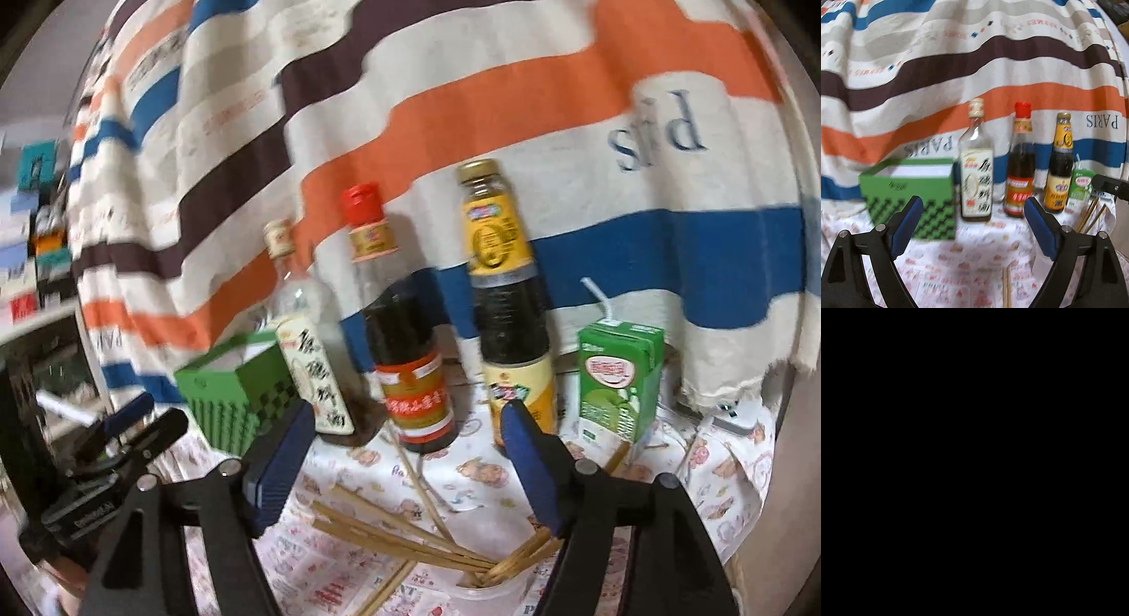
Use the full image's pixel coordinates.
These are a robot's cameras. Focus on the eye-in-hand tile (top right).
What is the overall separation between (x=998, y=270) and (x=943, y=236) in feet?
0.647

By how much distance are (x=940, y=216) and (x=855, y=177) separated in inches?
9.14

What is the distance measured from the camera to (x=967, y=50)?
28.9 centimetres

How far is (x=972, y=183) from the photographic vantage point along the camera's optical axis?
271 millimetres

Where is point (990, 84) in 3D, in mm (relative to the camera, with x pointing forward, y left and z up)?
(276, -32, 144)

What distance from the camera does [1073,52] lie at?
0.259 m

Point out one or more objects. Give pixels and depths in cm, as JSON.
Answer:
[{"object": "striped curtain", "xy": [949, 70], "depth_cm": 27.6}, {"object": "open green checkered box", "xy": [931, 190], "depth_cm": 20.9}, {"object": "patterned white cloth", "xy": [978, 265], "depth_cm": 27.8}]

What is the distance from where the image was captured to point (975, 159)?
10.37 inches

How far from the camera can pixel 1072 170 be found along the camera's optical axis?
1.076 ft

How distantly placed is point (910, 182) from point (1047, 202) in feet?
1.000

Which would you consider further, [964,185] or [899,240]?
[964,185]

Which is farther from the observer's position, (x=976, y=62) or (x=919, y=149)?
(x=919, y=149)

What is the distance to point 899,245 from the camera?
61 mm

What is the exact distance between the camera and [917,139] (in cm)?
32.4

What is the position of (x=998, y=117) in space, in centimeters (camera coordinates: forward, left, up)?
(28.5, -4.6, 7.3)

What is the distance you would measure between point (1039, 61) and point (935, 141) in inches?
12.38

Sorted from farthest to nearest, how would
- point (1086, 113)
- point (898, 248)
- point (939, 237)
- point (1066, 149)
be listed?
1. point (1086, 113)
2. point (1066, 149)
3. point (939, 237)
4. point (898, 248)

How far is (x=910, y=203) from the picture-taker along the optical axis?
0.093 m
